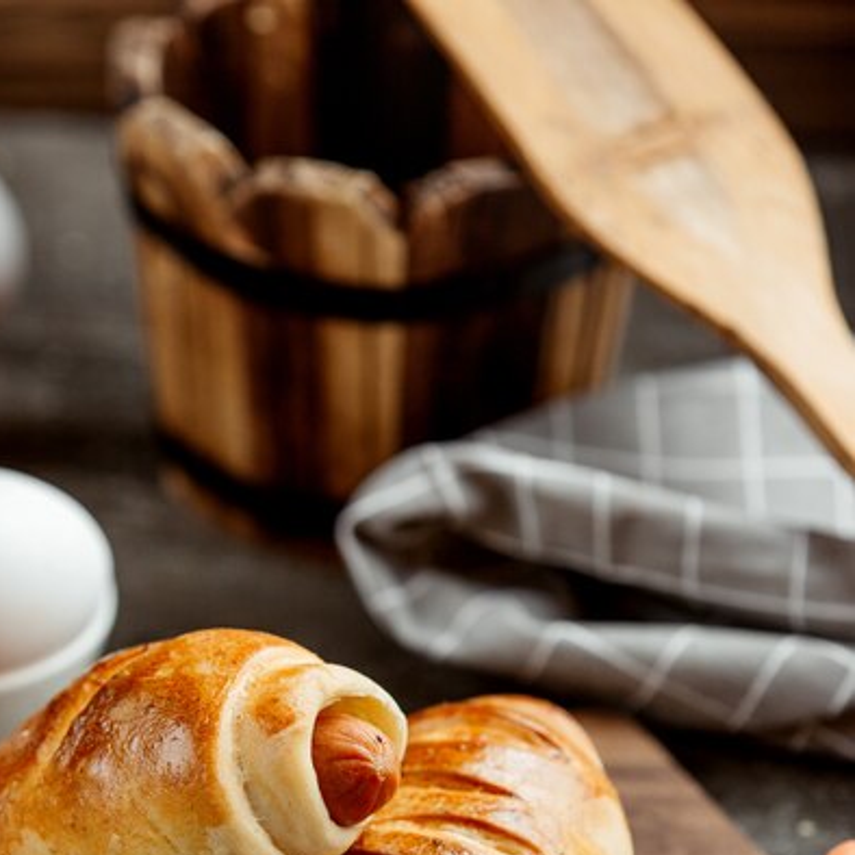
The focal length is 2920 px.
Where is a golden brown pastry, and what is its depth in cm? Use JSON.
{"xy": [163, 808], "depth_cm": 58.0}
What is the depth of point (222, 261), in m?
0.796
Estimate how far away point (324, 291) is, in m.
0.788
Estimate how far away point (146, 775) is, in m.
0.582
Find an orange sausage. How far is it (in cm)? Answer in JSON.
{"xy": [352, 767], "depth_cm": 57.6}
